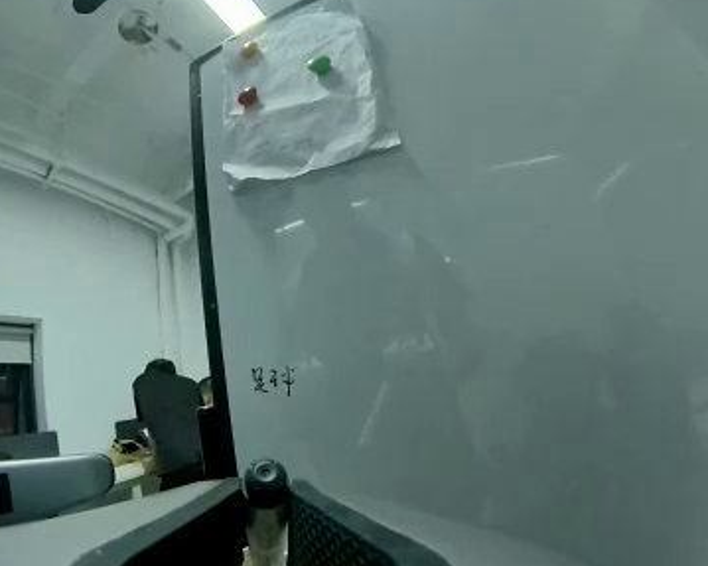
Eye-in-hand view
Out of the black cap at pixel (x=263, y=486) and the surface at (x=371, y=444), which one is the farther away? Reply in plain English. Depth comparison of the black cap at pixel (x=263, y=486) and the surface at (x=371, y=444): the farther is the surface at (x=371, y=444).
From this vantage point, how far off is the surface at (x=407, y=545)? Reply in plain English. The z-distance from the camera to the surface at (x=407, y=545) is 2.3 inches.
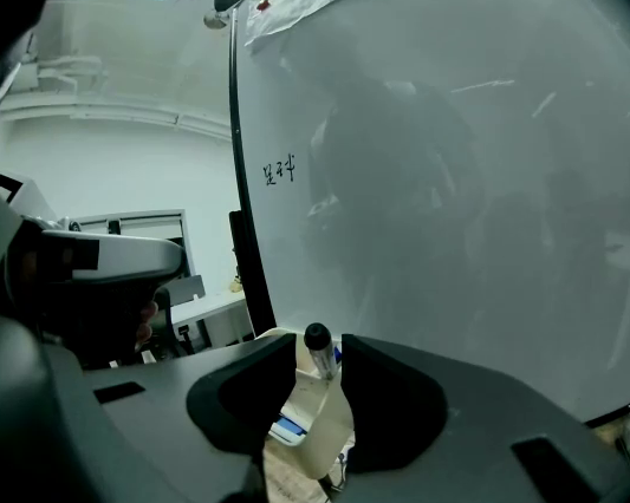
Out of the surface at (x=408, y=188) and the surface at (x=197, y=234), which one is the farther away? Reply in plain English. Depth comparison of the surface at (x=408, y=188) and the surface at (x=197, y=234): the farther is the surface at (x=197, y=234).
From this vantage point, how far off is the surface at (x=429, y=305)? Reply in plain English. The z-distance from the camera to the surface at (x=429, y=305) is 4.8 inches.
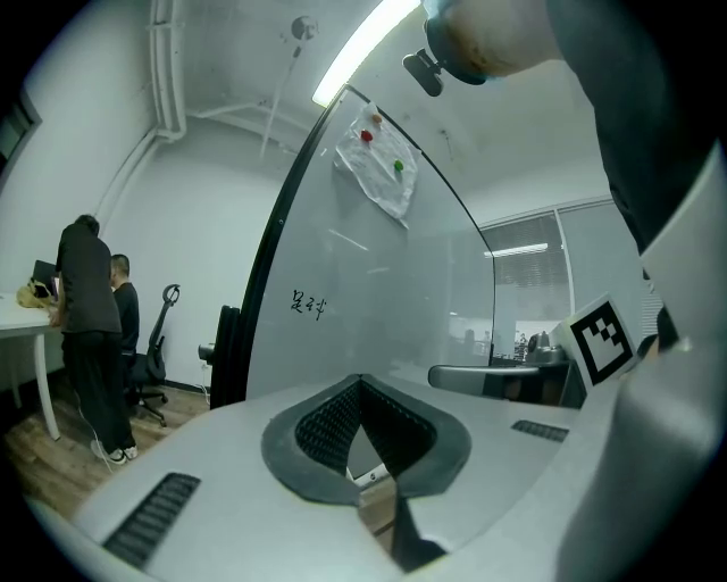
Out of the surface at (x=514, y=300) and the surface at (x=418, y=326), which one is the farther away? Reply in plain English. Depth comparison of the surface at (x=514, y=300) and the surface at (x=418, y=326): the farther is the surface at (x=514, y=300).
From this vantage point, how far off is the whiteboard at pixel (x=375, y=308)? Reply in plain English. The z-distance from the camera to the whiteboard at pixel (x=375, y=308) is 11.4 inches.
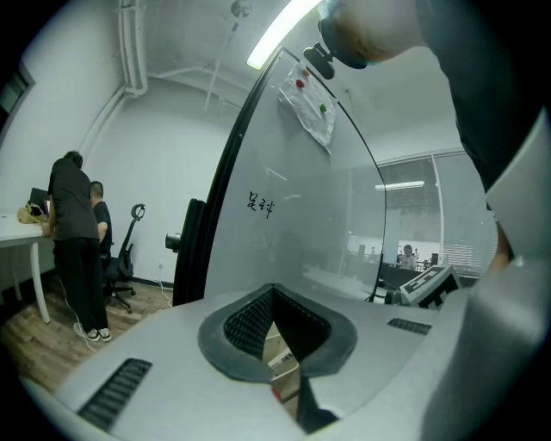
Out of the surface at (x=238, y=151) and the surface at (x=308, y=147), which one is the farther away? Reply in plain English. Depth comparison of the surface at (x=238, y=151) and the surface at (x=308, y=147): the farther is the surface at (x=308, y=147).
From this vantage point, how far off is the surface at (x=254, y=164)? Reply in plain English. The z-distance from the camera to the surface at (x=254, y=164) is 7.6 inches.
